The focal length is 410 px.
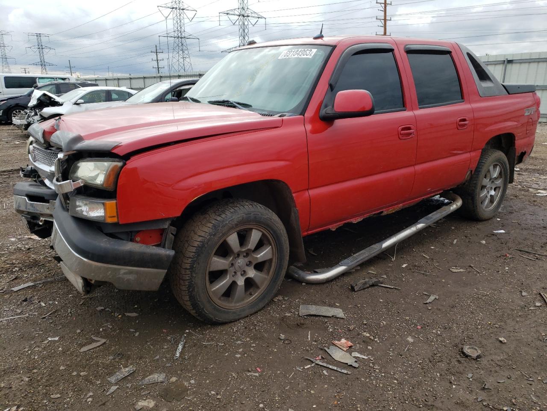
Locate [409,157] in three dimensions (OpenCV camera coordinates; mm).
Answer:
(1186, -419, 3611)

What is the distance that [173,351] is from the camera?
8.43 feet

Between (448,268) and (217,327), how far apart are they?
220 cm

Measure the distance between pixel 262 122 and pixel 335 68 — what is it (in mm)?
822

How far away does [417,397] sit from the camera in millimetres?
2188

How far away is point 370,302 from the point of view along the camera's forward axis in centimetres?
313

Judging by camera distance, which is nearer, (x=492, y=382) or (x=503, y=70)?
(x=492, y=382)

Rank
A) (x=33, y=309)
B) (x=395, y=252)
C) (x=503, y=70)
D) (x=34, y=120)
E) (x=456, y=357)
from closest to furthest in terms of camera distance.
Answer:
1. (x=456, y=357)
2. (x=33, y=309)
3. (x=395, y=252)
4. (x=34, y=120)
5. (x=503, y=70)

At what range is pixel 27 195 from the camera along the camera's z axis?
9.44 feet

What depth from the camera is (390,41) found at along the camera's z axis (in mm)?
3648

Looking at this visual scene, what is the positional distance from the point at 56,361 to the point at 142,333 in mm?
516

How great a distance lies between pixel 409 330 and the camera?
2777 millimetres

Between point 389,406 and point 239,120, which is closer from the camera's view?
point 389,406

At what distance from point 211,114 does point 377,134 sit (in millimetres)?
1321

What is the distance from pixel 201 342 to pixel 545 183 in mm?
6528

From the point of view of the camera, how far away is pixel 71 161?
8.05 ft

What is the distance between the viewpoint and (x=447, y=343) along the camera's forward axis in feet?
8.69

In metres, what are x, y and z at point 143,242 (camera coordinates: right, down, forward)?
(-0.76, 0.22, 2.42)

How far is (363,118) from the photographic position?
322 centimetres

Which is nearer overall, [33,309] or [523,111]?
[33,309]

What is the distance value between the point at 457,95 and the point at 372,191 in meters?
1.54

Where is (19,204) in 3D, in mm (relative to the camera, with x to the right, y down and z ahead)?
(-1772, -7, 2895)

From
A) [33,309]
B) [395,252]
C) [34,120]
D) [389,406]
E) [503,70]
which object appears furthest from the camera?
[503,70]
